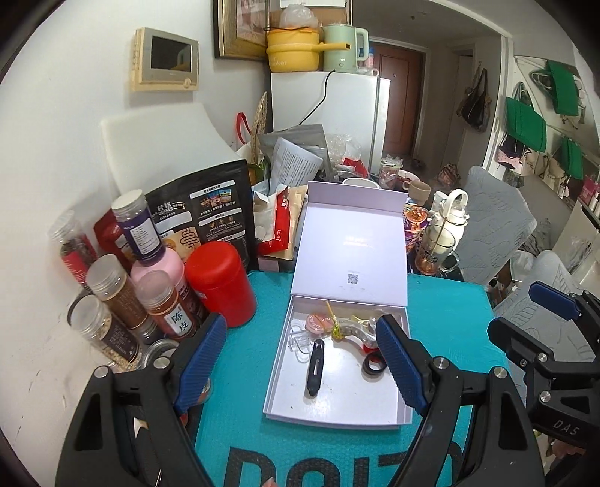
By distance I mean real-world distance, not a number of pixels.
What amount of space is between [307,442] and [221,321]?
1.025 ft

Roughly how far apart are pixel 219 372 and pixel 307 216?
367 millimetres

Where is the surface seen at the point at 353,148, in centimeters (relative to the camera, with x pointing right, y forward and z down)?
(18.6, 70.5, -35.3)

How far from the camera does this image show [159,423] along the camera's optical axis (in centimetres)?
4.4

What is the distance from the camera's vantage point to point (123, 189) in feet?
1.05

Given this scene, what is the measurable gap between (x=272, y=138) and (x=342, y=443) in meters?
0.71

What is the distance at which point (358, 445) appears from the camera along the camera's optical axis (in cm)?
26.1

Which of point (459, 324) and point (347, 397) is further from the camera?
point (459, 324)

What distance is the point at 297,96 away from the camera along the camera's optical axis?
0.82 meters

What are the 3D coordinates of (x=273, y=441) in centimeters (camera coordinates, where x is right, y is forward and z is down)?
(-4.0, 27.2, 29.7)

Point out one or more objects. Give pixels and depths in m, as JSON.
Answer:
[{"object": "open box", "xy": [338, 412], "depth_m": 0.306}]

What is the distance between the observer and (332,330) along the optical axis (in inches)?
16.27

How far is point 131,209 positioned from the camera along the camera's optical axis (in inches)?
10.48

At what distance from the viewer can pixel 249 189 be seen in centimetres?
41.7

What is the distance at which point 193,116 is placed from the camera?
474mm

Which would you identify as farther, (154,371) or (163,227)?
(163,227)

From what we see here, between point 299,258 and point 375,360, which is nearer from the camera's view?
point 375,360

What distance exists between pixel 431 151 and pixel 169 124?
3456 mm
